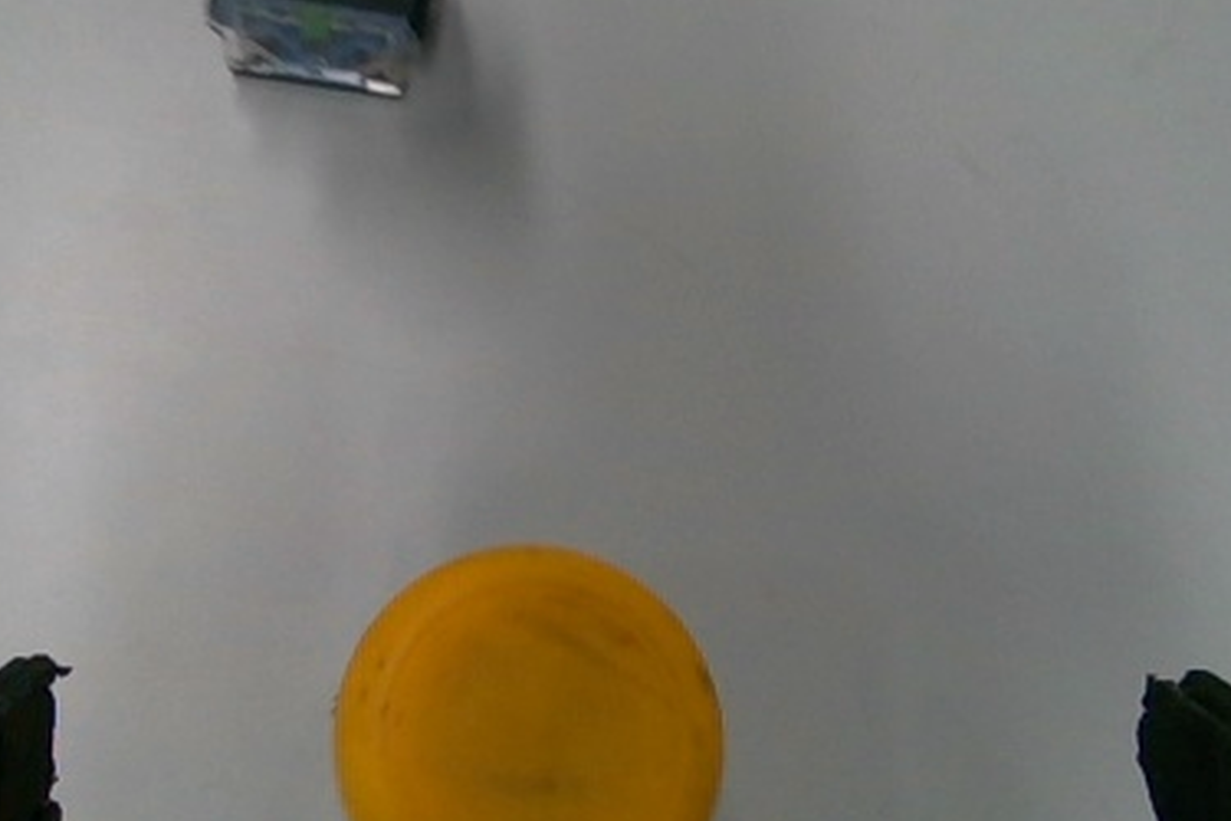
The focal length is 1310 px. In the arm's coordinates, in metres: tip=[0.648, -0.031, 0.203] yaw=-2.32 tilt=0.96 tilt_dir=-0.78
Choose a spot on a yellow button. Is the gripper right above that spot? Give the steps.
Yellow button: at (530, 743)
Where the gripper would land: (547, 753)
Offset right in the image ≈ -0.002 m
Offset up in the image ≈ 0.001 m
Image right, in the arm's axes = (cos(yaw), sin(yaw)) = (cos(-2.32), sin(-2.32)) = (-0.681, -0.732)
Image up, in the arm's axes = (-sin(yaw), cos(yaw)) = (0.732, -0.681)
Move = offset right · image right + offset up · image up = -0.002 · (-0.681, -0.732) + 0.001 · (0.732, -0.681) = (0.002, 0.001) m
Goal = tip + move = (0.648, -0.031) + (0.002, 0.001) = (0.650, -0.030) m
Distance to move = √(0.002² + 0.001²) = 0.002 m
Lined up (within 0.02 m)? 0.002 < 0.02, so yes
